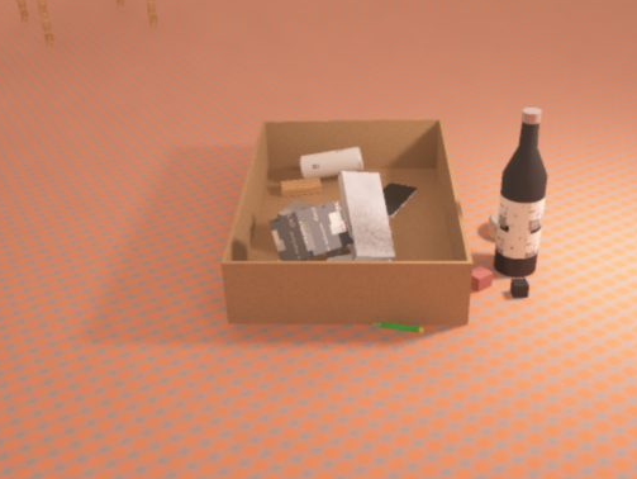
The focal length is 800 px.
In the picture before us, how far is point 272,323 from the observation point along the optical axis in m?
1.345

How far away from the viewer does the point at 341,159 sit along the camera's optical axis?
1.737 metres

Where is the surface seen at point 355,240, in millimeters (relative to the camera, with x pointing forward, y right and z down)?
(1442, 66, 1)

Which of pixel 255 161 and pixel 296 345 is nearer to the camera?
pixel 296 345

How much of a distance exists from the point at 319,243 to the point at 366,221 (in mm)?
153

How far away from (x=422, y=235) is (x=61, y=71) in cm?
149.3

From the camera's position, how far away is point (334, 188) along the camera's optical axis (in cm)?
176.5

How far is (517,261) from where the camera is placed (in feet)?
4.675

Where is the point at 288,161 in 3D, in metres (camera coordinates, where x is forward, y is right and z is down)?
(1.845, -0.070, -0.179)

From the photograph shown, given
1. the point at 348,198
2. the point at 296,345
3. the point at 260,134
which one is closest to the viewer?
the point at 296,345

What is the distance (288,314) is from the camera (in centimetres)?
133.4

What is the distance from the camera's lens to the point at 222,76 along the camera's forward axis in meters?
2.441

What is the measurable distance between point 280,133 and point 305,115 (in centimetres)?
34.9

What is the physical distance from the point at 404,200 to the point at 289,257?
42.3 centimetres

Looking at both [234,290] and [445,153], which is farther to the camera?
[445,153]

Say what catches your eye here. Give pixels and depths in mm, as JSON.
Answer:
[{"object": "block", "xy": [481, 279], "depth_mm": 1396}, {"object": "phone", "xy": [397, 198], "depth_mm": 1697}, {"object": "bottle", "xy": [522, 203], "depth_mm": 1367}, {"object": "can", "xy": [331, 162], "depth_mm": 1740}]

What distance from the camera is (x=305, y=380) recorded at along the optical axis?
47.93 inches

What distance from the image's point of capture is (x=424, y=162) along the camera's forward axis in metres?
1.829
